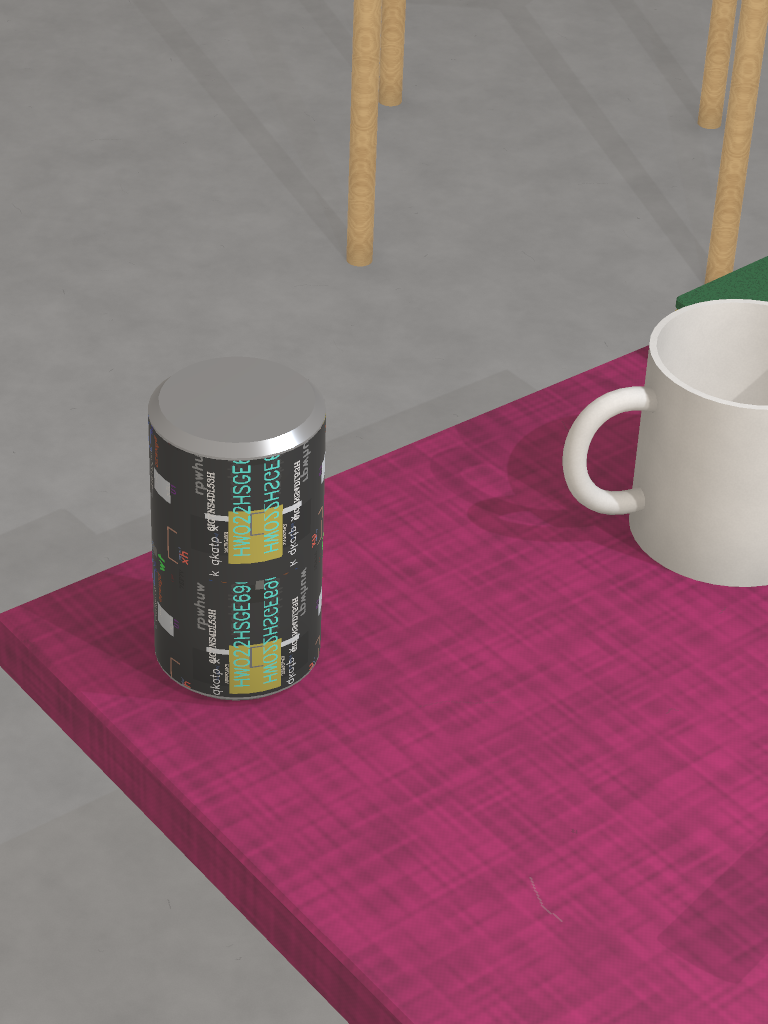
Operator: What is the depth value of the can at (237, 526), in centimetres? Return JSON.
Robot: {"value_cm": 87.2}
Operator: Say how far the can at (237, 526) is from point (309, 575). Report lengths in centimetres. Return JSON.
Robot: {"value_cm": 4.6}
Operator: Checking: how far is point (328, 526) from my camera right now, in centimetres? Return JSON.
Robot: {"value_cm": 102.1}
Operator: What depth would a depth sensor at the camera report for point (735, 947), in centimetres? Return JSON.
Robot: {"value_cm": 82.9}
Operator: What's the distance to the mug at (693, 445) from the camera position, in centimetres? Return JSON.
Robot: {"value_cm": 96.4}
